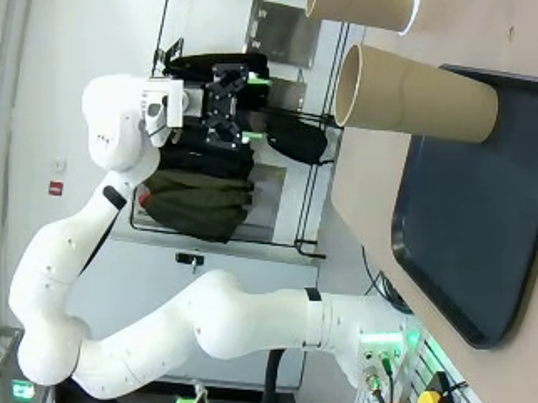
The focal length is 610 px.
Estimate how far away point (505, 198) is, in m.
0.58
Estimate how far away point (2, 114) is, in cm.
359.4
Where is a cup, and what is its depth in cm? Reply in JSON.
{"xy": [388, 91], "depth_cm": 56.7}
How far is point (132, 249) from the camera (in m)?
4.18
